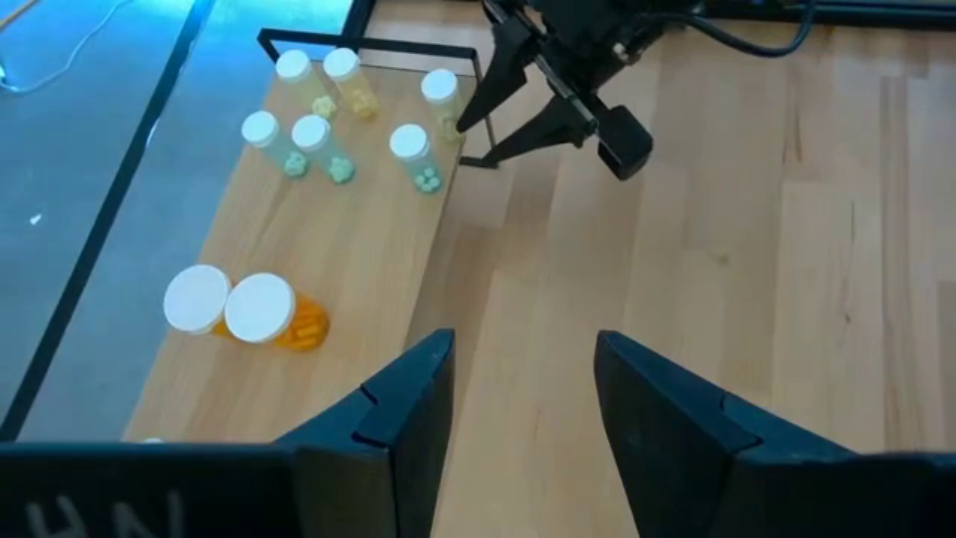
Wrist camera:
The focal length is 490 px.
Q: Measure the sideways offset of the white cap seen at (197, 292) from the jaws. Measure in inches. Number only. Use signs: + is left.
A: 7.9
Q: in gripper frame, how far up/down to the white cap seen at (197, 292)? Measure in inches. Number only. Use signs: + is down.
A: 2.6
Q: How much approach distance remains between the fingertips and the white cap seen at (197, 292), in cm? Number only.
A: 20.0
